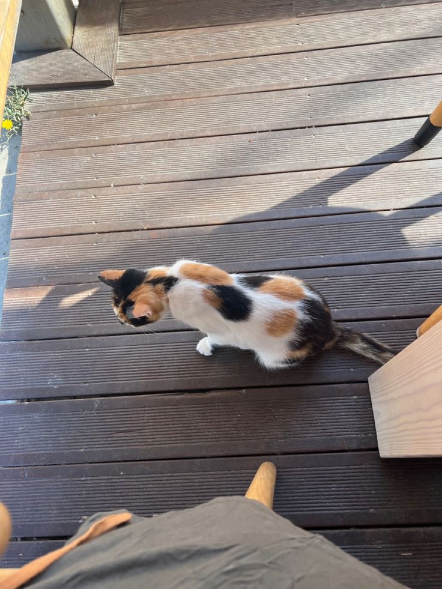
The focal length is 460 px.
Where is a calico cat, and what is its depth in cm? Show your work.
Pixel: (238, 310)
Edges: (98, 277), (394, 353)
Span in pixels = √((394 - 98)² + (353 - 277)²) = 306 px
True span ≈ 53.0 cm
Distance = focal length · true span / span in pixels = 460 · 53.0 / 306 = 79.7 cm
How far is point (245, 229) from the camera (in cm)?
104.0
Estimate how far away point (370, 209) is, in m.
1.027
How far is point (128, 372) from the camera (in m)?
0.950
